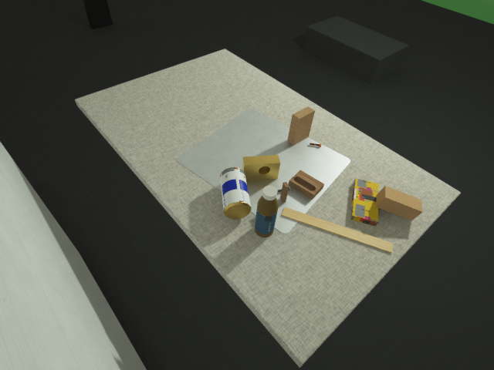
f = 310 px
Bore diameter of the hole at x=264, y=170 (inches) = 1.2
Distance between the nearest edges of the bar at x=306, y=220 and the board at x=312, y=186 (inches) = 2.1
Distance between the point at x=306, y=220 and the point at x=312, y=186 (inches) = 4.2
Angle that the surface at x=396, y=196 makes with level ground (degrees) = 11
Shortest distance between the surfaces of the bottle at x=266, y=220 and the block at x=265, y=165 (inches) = 5.4
